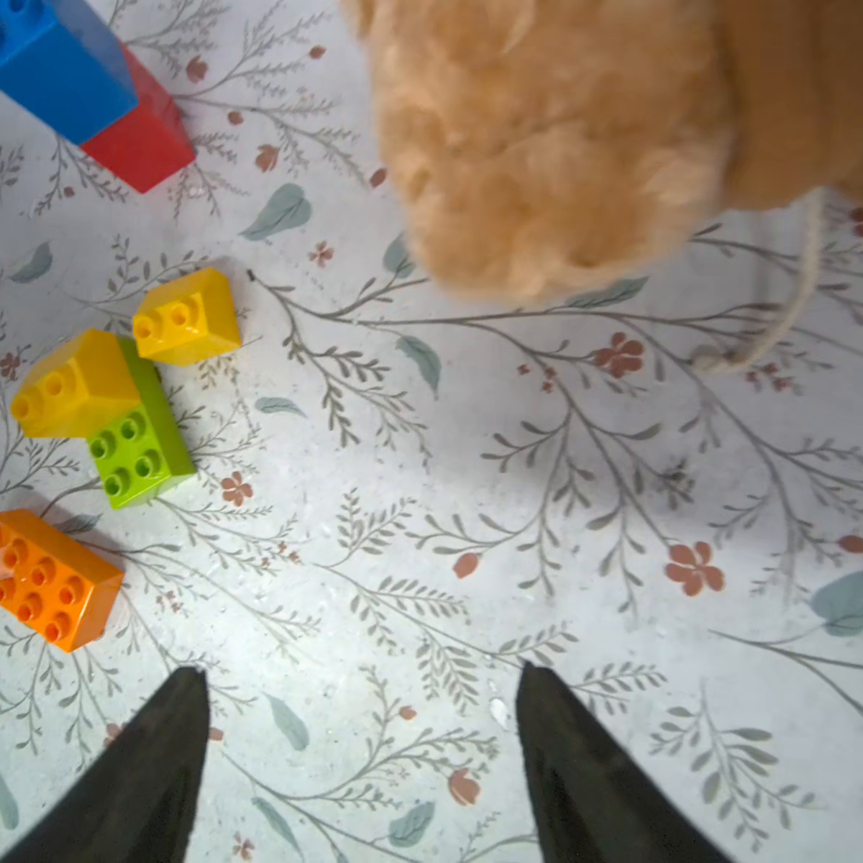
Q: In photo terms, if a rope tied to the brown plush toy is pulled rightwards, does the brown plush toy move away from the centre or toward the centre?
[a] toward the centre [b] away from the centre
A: [b]
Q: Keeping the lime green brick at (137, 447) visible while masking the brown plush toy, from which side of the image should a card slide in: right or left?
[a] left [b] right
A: [b]
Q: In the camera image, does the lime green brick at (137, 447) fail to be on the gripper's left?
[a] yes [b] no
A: [b]
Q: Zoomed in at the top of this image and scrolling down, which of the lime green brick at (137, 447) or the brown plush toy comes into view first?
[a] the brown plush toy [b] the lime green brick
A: [a]
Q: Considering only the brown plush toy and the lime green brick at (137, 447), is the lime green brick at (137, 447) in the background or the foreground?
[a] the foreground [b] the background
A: [b]
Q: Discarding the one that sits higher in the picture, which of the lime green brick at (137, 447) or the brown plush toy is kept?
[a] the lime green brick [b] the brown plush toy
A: [a]
